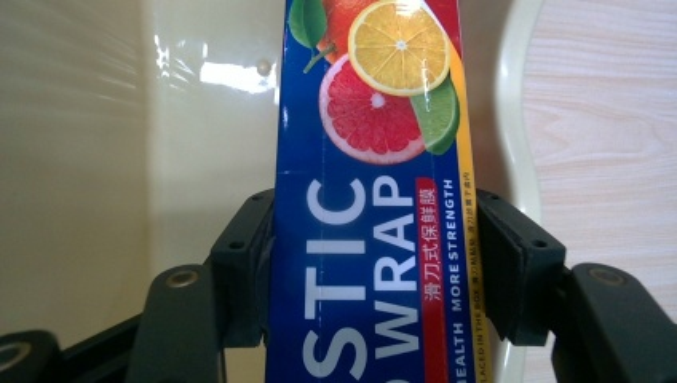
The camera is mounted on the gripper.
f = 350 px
Question: Tell me which of the blue plastic-wrap box at (x=368, y=240) and the spot at pixel (x=179, y=251) sits nearer to the lens. Reply in plain English.
Answer: For the blue plastic-wrap box at (x=368, y=240) versus the spot at pixel (x=179, y=251), closer to the camera is the blue plastic-wrap box at (x=368, y=240).

Question: Which of these is closer to the viewer: the spot at pixel (x=538, y=53) or the cream bin at (x=200, y=120)? Reply in plain English.
Answer: Between the spot at pixel (x=538, y=53) and the cream bin at (x=200, y=120), the one that comes first in depth is the cream bin at (x=200, y=120).

Question: What depth does the camera see the spot at pixel (x=398, y=345) at? Reply in plain English.
Answer: In camera coordinates, the spot at pixel (x=398, y=345) has a depth of 7.8 centimeters.

Question: What distance separates the spot at pixel (x=34, y=98) from the camera? Reply in plain English.
Answer: Measured from the camera, the spot at pixel (x=34, y=98) is 11.9 centimeters away.

Question: Quick one: the spot at pixel (x=19, y=193) or the spot at pixel (x=385, y=236), which is farther out from the camera? Reply in plain English.
Answer: Of the spot at pixel (x=385, y=236) and the spot at pixel (x=19, y=193), the one farther from the camera is the spot at pixel (x=19, y=193).

Question: please estimate depth for the spot at pixel (x=460, y=366)
Reply in plain English.
Answer: The z-distance from the camera to the spot at pixel (x=460, y=366) is 7.8 centimeters.

